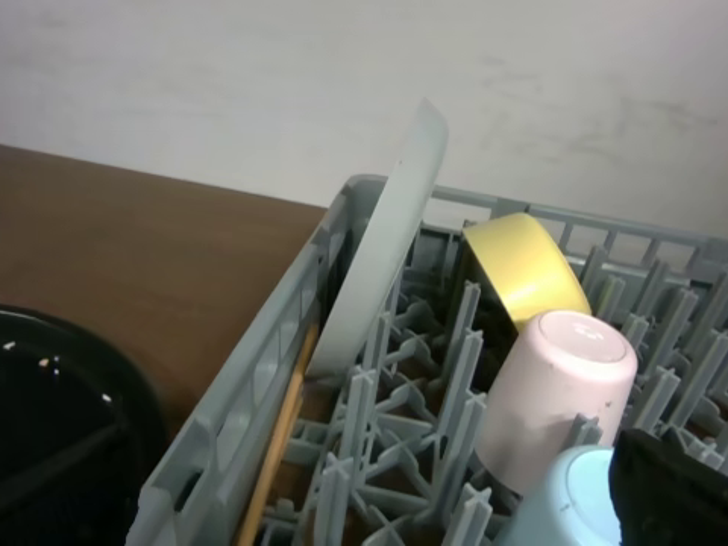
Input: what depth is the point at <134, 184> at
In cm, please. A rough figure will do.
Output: 64 centimeters
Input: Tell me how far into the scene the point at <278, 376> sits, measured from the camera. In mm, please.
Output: 274 millimeters
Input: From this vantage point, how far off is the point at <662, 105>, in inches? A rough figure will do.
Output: 20 inches
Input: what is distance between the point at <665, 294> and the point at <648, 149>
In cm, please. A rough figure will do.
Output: 18 centimeters
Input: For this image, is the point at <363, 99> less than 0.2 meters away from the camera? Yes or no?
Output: No
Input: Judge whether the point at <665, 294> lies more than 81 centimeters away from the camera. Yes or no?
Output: No
